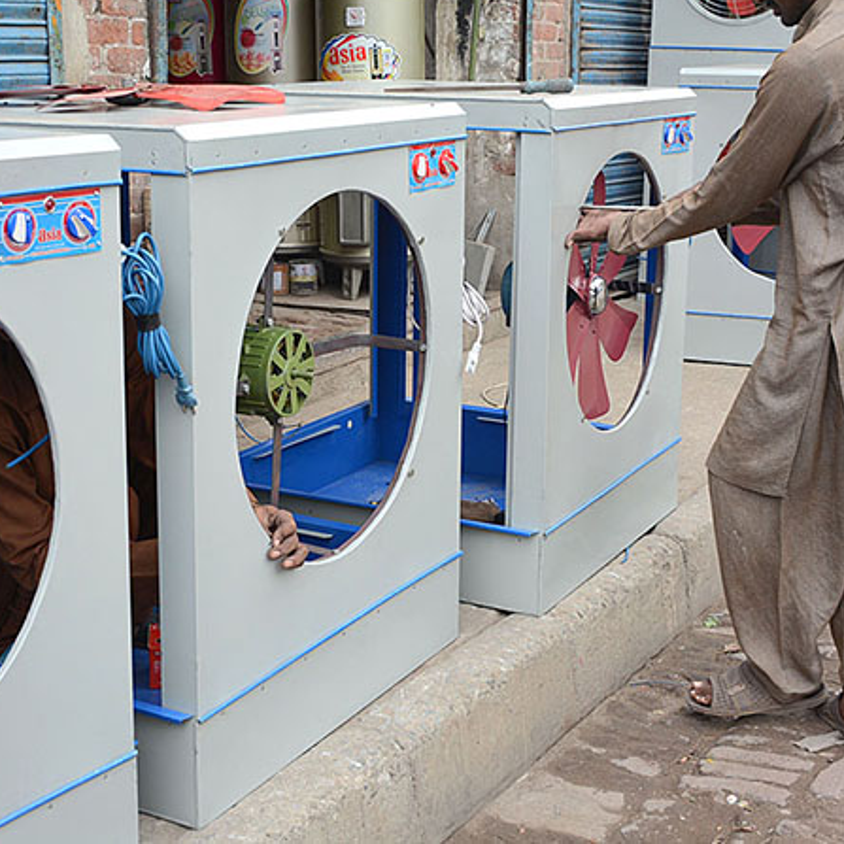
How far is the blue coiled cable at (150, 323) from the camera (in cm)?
244.7
